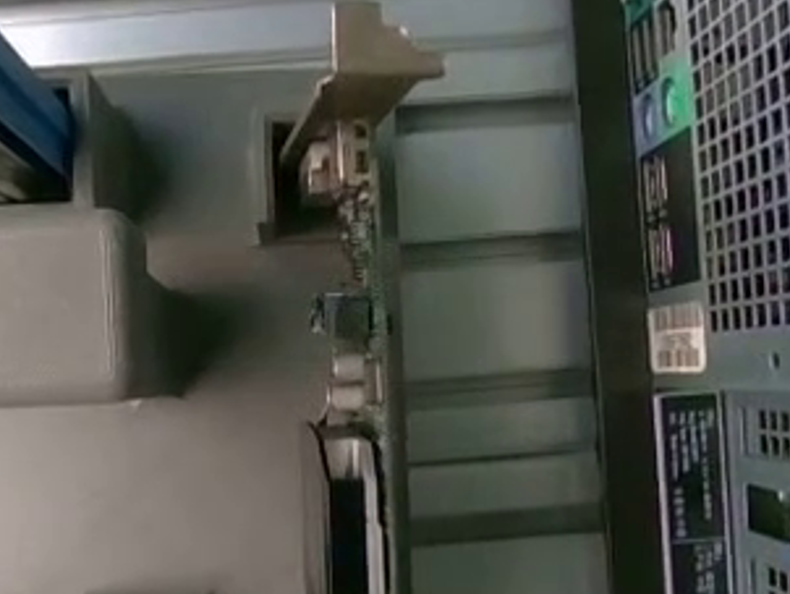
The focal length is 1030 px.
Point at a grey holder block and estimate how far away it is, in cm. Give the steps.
Pixel: (56, 317)
Opposite edges: (57, 207), (65, 404)
Apparent size = √((65 − 57)² + (404 − 207)²) = 197 px
Real size ≈ 2.9 cm
Depth = focal length × real size / apparent size = 1030 × 2.9 / 197 = 15.2 cm
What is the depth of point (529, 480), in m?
0.300
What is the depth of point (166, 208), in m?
0.291
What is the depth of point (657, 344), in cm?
27.5
